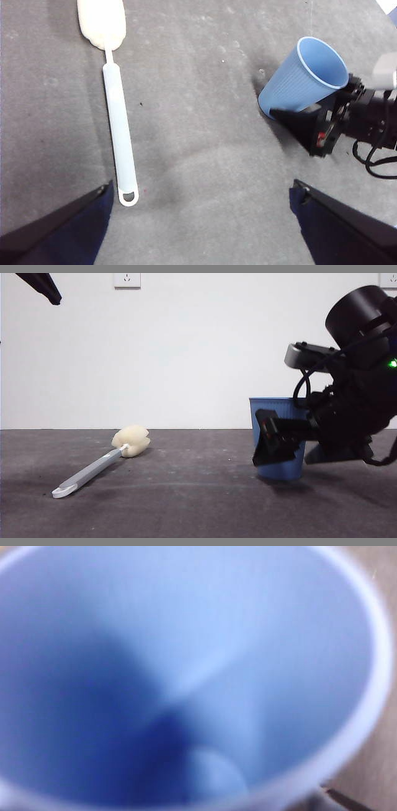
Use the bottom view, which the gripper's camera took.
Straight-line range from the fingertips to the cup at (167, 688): 38 mm.
